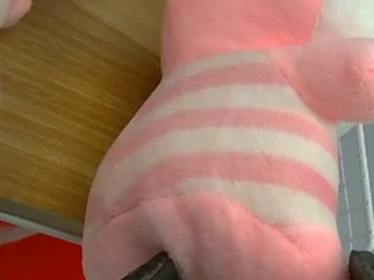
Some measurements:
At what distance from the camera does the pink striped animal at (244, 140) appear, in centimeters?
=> It's 13.5 cm away.
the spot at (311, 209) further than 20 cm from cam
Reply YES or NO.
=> NO.
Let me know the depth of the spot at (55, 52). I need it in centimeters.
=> 22.1 cm or so.
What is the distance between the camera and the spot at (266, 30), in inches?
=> Maybe 6.0 in.
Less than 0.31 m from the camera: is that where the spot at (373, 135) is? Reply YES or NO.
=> NO.
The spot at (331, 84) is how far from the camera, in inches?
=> About 5.5 in.
